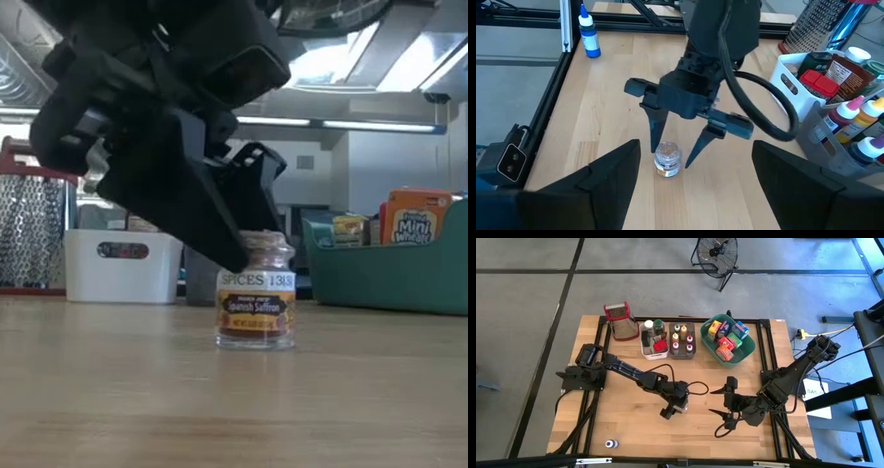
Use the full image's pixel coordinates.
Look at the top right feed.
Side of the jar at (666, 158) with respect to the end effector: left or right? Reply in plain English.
For alignment with the jar at (666, 158), the direction of travel is left.
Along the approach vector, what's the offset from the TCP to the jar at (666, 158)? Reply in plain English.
The approach depth from the fingertips to the jar at (666, 158) is about 158 mm.
